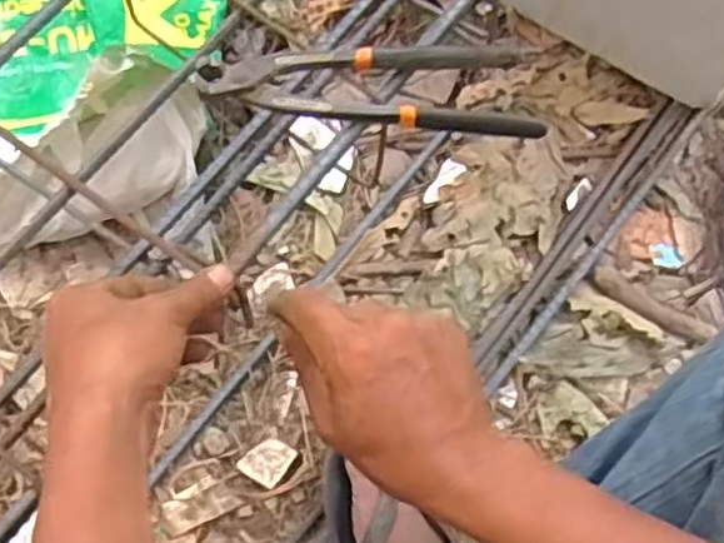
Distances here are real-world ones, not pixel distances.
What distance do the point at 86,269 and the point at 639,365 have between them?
51.4cm

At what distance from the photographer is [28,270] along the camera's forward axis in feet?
2.60

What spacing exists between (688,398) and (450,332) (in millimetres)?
148

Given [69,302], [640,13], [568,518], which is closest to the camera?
[568,518]

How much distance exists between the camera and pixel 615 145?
2.755 ft

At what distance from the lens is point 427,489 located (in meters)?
0.41

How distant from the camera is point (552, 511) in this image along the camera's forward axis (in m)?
0.39

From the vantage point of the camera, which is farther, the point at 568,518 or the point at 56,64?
the point at 56,64

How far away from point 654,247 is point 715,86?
0.537 feet

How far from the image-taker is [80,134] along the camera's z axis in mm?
723

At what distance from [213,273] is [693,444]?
11.01 inches

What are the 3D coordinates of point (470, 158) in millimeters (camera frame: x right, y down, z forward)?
(109, -113, 845)

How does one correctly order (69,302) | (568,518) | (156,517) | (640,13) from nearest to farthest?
(568,518), (69,302), (156,517), (640,13)

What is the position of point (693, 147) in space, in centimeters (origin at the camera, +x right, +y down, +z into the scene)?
(33.0, -12.4, 84.8)

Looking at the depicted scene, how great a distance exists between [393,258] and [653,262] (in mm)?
246

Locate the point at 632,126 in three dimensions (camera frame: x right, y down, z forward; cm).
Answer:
(26.7, -14.3, 84.0)

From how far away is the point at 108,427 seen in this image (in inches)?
14.24

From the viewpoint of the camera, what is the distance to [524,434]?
0.75 meters

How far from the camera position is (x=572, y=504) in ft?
1.28

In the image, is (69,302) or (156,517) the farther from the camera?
(156,517)

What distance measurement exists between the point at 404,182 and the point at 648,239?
24.0 cm

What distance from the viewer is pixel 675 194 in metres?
0.82

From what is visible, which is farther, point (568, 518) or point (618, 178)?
point (618, 178)
